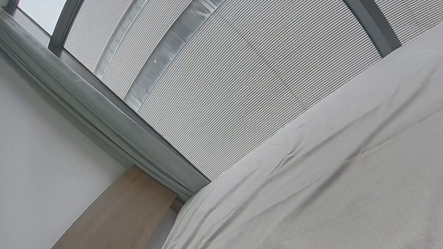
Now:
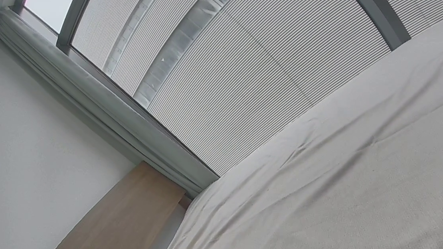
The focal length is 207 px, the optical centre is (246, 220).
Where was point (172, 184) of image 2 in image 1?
[163, 189]
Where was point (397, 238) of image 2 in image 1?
out of view
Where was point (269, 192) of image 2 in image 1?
[259, 199]
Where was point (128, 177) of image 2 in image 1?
[119, 181]
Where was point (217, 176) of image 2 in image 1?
[208, 181]
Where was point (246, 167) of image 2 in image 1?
[236, 173]
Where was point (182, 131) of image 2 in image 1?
[174, 136]
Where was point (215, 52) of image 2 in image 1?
[206, 57]
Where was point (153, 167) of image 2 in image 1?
[144, 171]
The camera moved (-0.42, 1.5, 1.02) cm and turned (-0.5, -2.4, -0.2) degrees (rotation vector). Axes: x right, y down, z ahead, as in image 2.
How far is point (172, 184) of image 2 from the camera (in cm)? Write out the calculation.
Match in image 1: (163, 189)
Lens distortion: small
With the camera's turn undone = (163, 189) rotated by (0.5, 2.4, 0.2) degrees = (173, 187)
Parallax in y = 187 − 184 = 3 px, too small to triangulate
Estimated depth ≈ 143.7 cm
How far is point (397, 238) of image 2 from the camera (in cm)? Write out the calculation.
Match in image 1: out of view, so can't triangulate
Estimated depth ≈ 23.5 cm
